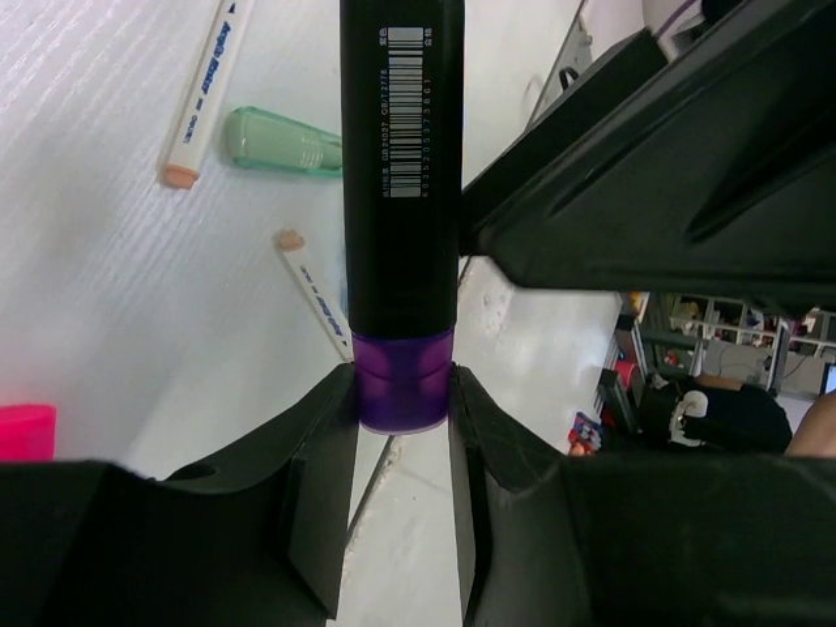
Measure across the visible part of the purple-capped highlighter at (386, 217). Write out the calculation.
Actual span ≈ 2.5 cm
Edge pixels: (345, 217), (456, 217)
Span in pixels = 456 − 345 = 111 px
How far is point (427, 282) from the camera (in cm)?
11.9
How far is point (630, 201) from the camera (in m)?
0.088
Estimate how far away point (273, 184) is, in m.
0.256
